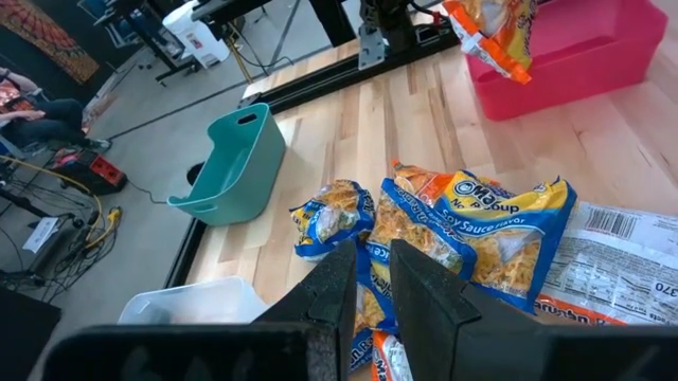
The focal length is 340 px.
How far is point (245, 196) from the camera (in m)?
0.489
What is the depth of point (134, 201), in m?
2.728
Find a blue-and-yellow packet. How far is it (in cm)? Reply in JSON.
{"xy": [333, 218], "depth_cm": 35.7}
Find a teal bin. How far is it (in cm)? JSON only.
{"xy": [227, 200], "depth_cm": 47.7}
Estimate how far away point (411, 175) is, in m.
0.382
